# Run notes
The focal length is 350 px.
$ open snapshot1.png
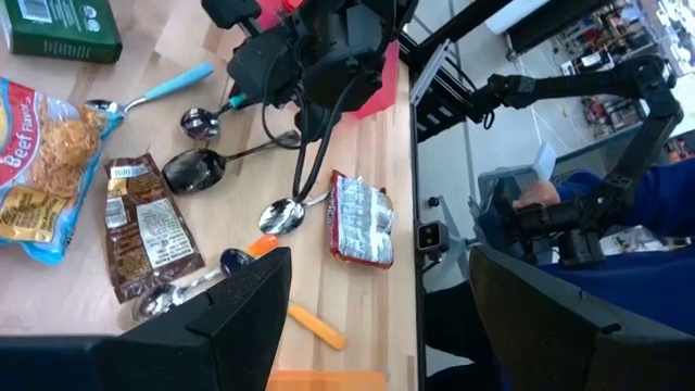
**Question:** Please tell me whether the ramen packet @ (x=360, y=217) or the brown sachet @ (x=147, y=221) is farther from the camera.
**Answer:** The ramen packet, it's more distant.

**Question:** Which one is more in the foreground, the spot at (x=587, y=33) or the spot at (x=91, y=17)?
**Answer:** The spot at (x=91, y=17).

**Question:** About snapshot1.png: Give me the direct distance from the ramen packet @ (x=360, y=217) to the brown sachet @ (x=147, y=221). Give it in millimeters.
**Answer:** Estimated: 264mm.

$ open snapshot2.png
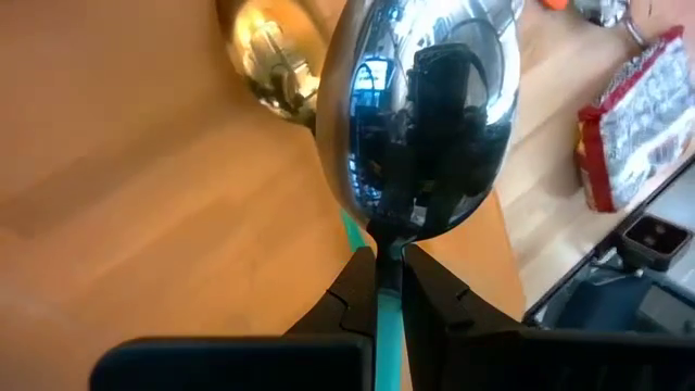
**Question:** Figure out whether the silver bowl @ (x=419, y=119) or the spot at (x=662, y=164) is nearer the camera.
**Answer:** The nearer one is the silver bowl @ (x=419, y=119).

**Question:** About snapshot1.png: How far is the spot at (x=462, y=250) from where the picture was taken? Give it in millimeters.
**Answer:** It's roughly 1990mm from the lens.

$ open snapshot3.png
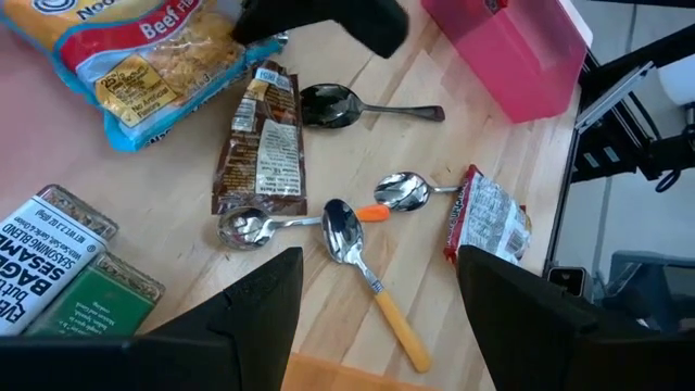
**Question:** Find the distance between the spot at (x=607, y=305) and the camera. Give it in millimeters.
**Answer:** Around 1294mm.

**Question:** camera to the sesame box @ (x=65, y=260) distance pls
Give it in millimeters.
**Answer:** It's roughly 184mm from the lens.

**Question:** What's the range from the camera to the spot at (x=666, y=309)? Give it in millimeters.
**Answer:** Depth: 1408mm.

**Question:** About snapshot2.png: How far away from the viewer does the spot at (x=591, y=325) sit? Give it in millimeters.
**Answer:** 1278mm.

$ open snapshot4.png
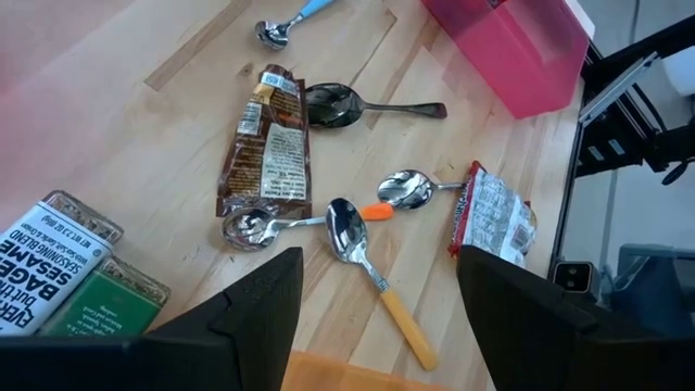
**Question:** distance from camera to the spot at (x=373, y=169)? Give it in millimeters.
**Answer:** It's about 357mm away.

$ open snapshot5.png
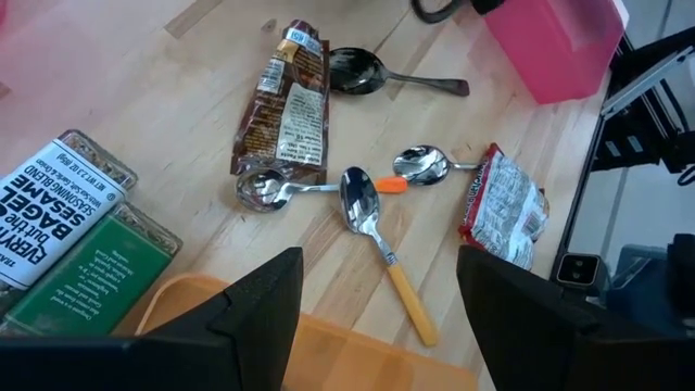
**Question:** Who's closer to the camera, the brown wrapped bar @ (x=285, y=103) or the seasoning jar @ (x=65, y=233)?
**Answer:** That's the seasoning jar.

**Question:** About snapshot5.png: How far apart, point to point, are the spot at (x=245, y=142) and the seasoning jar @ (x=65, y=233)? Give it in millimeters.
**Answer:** I'd say 126mm.

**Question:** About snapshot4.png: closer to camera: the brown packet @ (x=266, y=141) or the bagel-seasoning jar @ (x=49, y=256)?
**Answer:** The bagel-seasoning jar is the nearer one.

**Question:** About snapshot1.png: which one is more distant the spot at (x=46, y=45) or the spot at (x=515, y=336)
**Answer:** Looks like the spot at (x=46, y=45).

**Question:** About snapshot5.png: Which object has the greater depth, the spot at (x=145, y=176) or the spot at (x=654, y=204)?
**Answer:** The spot at (x=654, y=204) is further away.

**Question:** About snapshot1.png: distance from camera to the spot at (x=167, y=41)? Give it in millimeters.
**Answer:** 413mm, roughly.

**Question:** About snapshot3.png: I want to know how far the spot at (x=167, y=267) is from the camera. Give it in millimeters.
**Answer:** Estimated at 245mm.

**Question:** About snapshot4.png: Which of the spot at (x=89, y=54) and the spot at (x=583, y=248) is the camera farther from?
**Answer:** The spot at (x=583, y=248), I'd say.

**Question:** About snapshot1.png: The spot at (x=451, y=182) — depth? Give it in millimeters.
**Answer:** 2500mm from the camera.

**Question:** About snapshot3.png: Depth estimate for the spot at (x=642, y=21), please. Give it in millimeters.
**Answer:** Its depth is about 3510mm.

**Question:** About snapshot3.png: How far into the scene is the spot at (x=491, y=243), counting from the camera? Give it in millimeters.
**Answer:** 387mm.

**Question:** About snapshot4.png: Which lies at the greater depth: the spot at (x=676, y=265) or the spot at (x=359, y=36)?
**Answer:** Probably the spot at (x=676, y=265).

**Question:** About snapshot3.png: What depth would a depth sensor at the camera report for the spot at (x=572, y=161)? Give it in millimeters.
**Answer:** The camera is 594mm from the spot at (x=572, y=161).

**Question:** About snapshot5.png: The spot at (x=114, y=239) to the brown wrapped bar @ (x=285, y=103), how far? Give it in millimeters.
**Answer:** Around 150mm.

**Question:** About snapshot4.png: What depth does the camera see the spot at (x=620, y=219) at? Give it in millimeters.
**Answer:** 2500mm.

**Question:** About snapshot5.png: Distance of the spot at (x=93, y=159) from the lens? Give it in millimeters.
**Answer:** I'd say 186mm.

